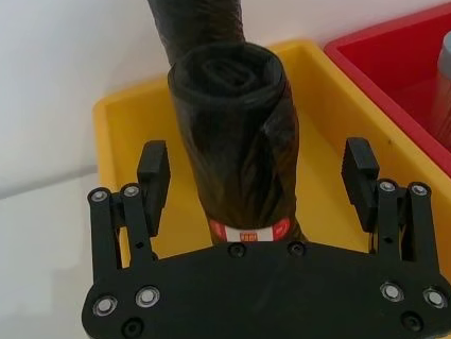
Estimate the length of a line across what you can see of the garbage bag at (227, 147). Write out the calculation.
Real size ≈ 4.5 cm
Edge pixels: (188, 156), (298, 132)
Size in the image = √((298 − 188)² + (156 − 132)²) = 113 px
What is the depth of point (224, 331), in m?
0.085
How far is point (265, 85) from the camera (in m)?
0.144
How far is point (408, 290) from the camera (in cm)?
9.3
